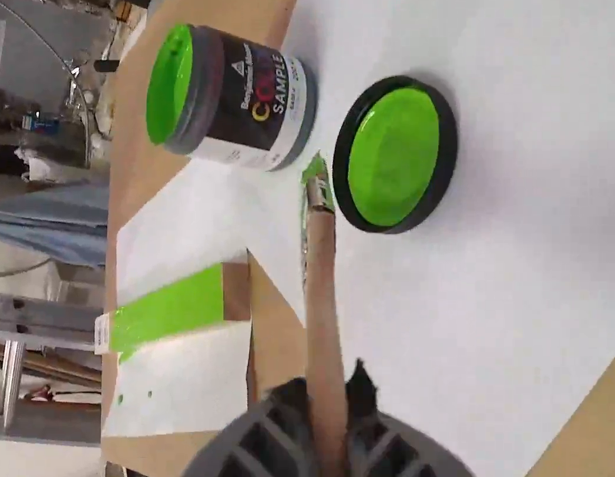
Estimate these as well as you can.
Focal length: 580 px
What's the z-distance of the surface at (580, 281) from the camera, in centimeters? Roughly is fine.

It's 19 centimeters away.

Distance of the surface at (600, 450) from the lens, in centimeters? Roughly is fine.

Around 17 centimeters.

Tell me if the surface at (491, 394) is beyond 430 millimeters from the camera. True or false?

False

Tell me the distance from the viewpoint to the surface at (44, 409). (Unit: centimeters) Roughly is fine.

163 centimeters, roughly.

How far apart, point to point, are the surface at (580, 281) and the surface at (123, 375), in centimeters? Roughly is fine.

My estimate is 47 centimeters.

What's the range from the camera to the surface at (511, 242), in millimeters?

About 210 millimeters from the camera.

